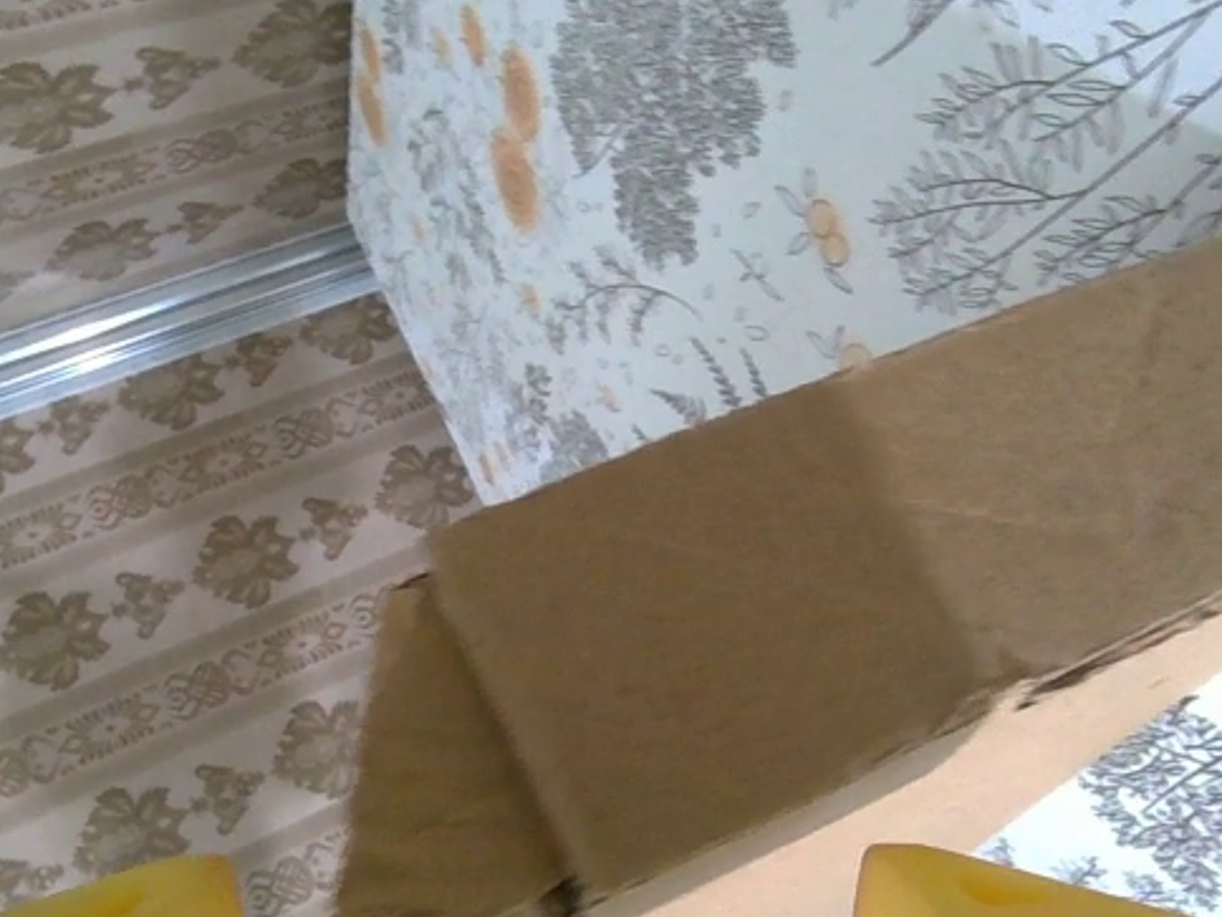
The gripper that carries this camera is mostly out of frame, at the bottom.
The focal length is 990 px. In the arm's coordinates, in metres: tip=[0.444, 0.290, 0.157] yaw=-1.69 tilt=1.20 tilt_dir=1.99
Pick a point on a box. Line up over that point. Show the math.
Box: at (857, 551)
Going straight down, the gripper lands at: (550, 897)
Error right in the picture ~ -0.014 m (as if seen from straight overhead; perspective puts the point's pixel right of the landing spot)
Error up in the picture ~ 0.015 m
Picture right, in the arm's axes = (cos(yaw), sin(yaw)) = (cos(-1.69), sin(-1.69)) = (-0.119, -0.993)
Picture up, in the arm's axes = (-sin(yaw), cos(yaw)) = (0.993, -0.119)
Move = error right * picture right + error up * picture up = -0.014 * (-0.119, -0.993) + 0.015 * (0.993, -0.119) = (0.017, 0.012) m
Goal = tip + move = (0.444, 0.290) + (0.017, 0.012) = (0.461, 0.302) m
Length of the move = sqrt(0.017**2 + 0.012**2) = 0.021 m
Lined up before moving (within 0.02 m)? 0.021 >= 0.02, so no
